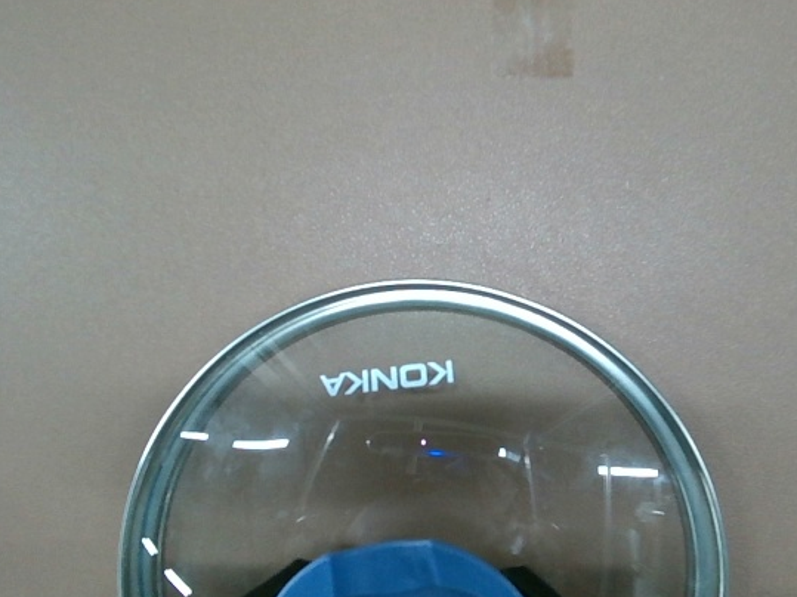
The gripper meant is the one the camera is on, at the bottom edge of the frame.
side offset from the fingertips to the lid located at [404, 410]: left 0.3 centimetres
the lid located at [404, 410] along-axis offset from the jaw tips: 0.6 centimetres
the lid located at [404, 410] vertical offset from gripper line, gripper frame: up 4.6 centimetres
